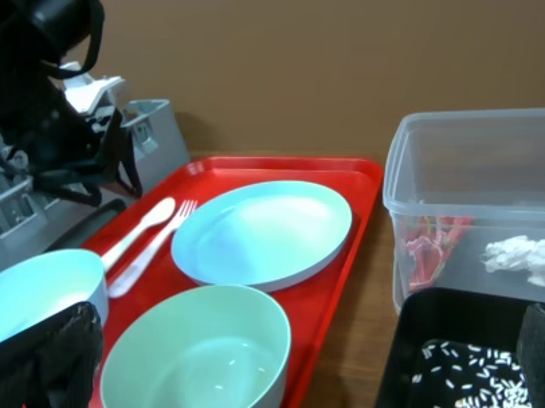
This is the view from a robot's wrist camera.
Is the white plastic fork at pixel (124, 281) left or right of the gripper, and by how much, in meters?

Left 0.181 m

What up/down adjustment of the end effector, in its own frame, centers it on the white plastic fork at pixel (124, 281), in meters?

Down 0.203 m

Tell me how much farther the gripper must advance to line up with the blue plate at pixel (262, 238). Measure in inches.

12.2 in

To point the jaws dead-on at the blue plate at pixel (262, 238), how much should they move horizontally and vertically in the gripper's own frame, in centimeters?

Left 5.2 cm, then down 18.6 cm

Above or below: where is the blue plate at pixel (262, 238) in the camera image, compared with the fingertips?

Above

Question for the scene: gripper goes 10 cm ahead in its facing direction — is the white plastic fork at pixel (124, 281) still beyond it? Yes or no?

Yes

